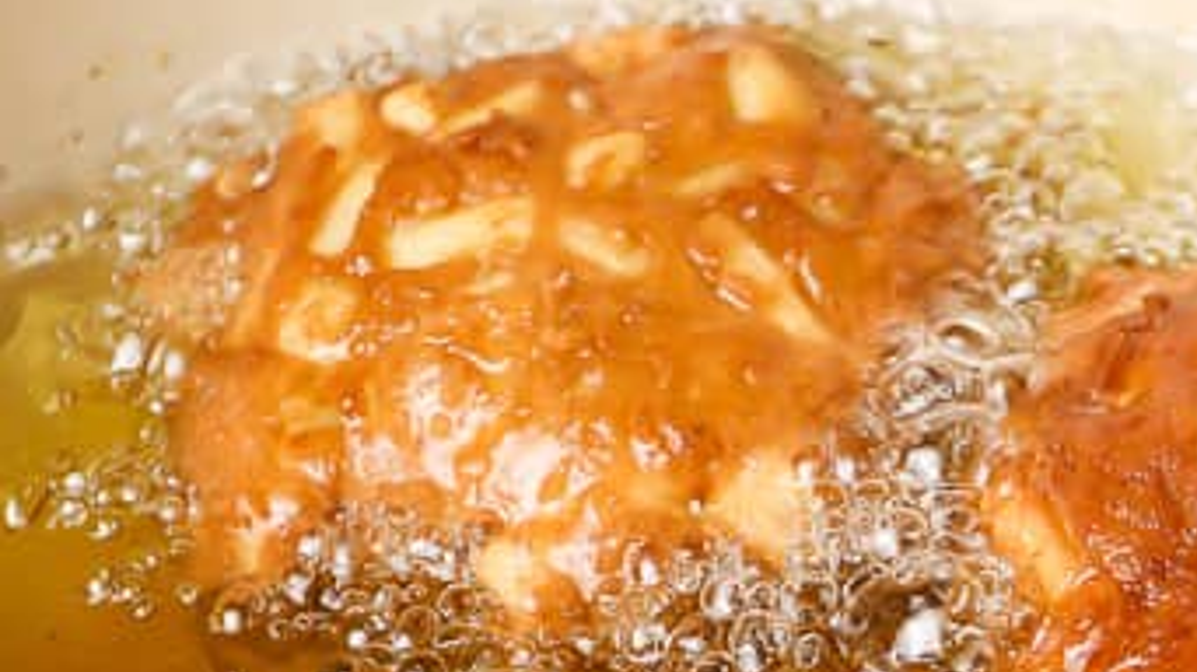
Please tell me how long the golden brown fritter at <547, 306> is. I need it in centimetres. Return JSON. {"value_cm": 8.3}
In this picture, how far from the camera is the golden brown fritter at <547, 306> in centimetres? Return JSON. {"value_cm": 54.6}
